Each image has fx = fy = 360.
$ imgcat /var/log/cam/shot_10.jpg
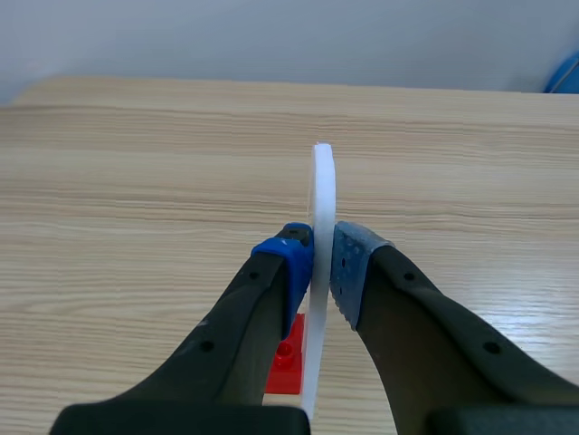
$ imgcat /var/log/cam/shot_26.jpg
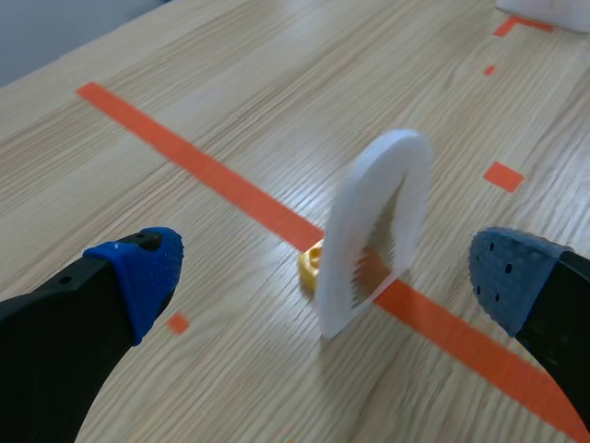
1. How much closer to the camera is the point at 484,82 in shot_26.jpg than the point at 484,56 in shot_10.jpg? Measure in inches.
31.3
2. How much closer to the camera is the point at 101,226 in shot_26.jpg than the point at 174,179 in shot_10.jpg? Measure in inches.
3.2
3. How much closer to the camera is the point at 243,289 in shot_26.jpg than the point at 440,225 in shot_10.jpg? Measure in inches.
3.3
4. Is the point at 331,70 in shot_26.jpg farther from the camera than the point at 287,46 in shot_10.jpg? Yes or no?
no
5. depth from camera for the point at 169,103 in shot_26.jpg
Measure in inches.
11.5
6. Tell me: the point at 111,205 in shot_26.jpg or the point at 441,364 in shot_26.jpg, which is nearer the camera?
point at 441,364 in shot_26.jpg
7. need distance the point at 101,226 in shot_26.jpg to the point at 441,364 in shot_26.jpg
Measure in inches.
8.2
